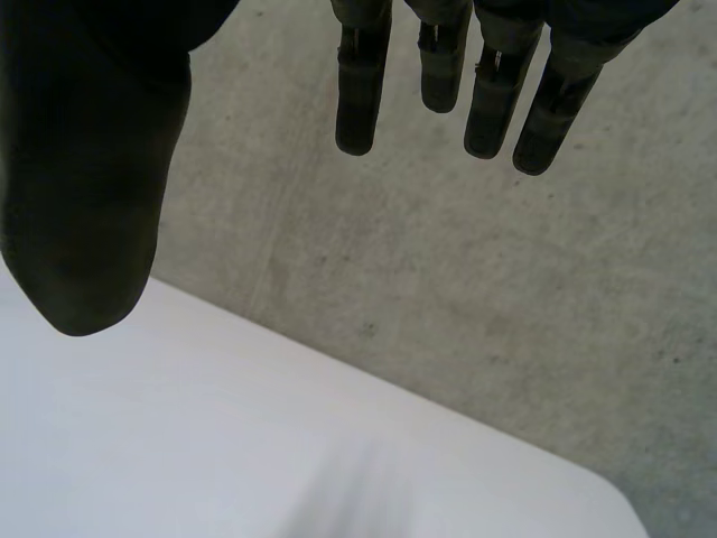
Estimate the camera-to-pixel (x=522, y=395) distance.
27.0 inches
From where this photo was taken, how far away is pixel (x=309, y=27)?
27.1 inches
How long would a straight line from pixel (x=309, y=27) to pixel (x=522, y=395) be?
26.2 inches
